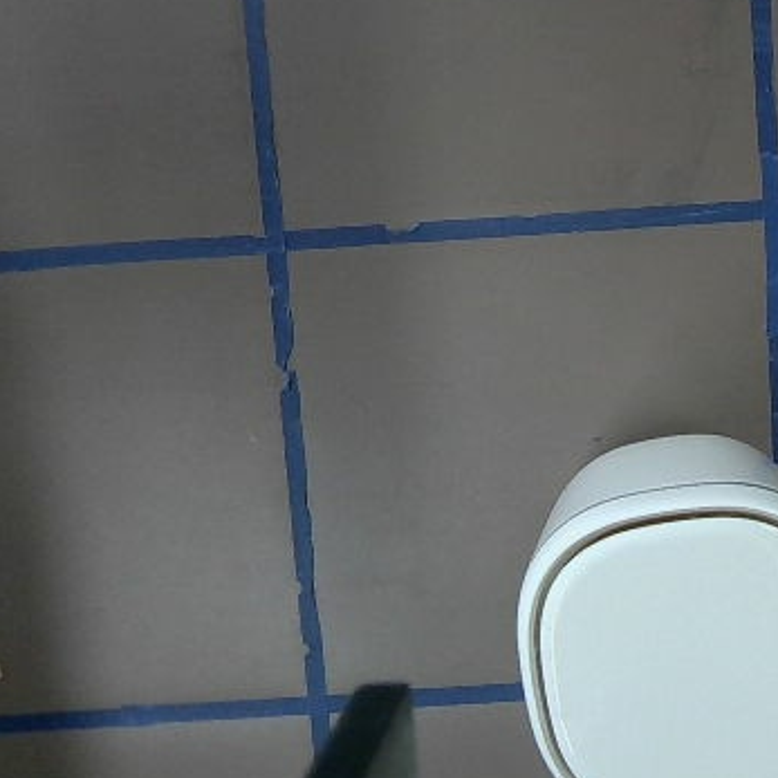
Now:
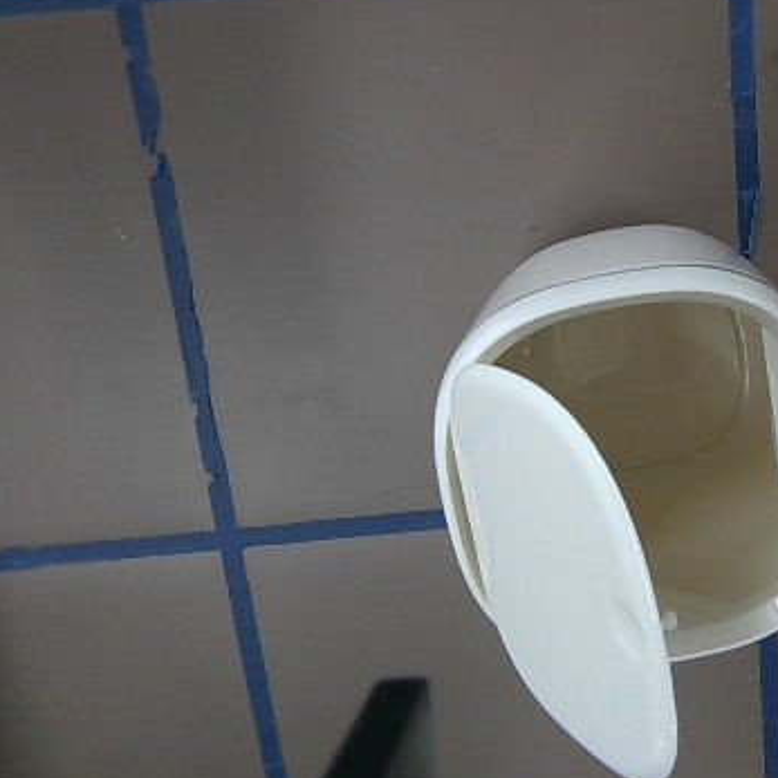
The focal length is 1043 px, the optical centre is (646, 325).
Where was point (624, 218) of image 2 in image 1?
[674, 433]
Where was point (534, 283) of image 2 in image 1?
[602, 493]
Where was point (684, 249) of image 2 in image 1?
[725, 465]
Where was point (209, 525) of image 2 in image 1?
[302, 692]
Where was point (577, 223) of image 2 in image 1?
[634, 436]
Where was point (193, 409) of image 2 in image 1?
[298, 588]
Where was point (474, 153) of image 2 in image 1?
[550, 376]
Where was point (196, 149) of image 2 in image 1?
[320, 368]
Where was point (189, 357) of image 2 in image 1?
[298, 542]
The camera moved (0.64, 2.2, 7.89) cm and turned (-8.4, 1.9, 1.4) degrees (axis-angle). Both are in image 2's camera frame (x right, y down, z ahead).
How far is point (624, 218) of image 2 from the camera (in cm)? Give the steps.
In image 1: (674, 433)
Lens distortion: small
With the camera's turn undone = (674, 433) rotated by (8.4, -1.9, -1.4) degrees = (640, 279)
Disparity in y = 279 − 218 = 61 px
Pixels from centre = 279 − 325 = -46 px
Depth = (focal length × move down − pixels from centre × move ahead) / disparity = (1043 × 2.2 − (-46) × 7.89) / 61 = (2294.6 − (-362.94)) / 61 = 2657.54 / 61 = 43.6 cm
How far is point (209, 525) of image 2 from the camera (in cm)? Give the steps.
In image 1: (302, 692)
Lens distortion: small
With the camera's turn undone = (302, 692) rotated by (8.4, -1.9, -1.4) degrees = (285, 539)
Disparity in x = 285 − 209 = 76 px
Pixels from centre = 285 − 646 = -361 px
Depth = (focal length × move right − pixels from centre × move ahead) / disparity = (1043 × 0.64 − (-361) × 7.89) / 76 = (667.52 − (-2848.29)) / 76 = 3515.81 / 76 = 46.3 cm
